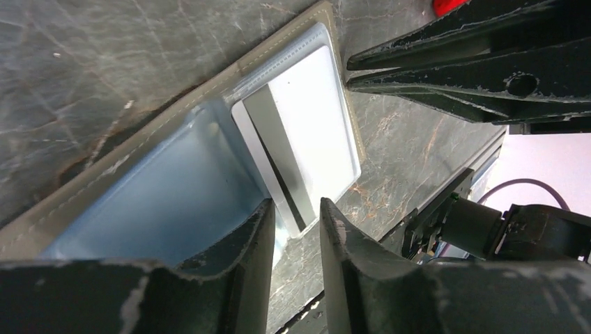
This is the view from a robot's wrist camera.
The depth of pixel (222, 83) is 5 inches.
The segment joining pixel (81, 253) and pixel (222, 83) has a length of 3 inches.
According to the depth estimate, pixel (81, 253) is 4 inches from the camera.
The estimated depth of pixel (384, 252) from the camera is 3 inches.
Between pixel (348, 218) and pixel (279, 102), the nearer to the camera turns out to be pixel (279, 102).
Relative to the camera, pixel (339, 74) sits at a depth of 7 inches.
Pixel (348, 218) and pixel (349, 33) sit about 5 inches from each other.
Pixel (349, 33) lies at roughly 6 inches from the camera.
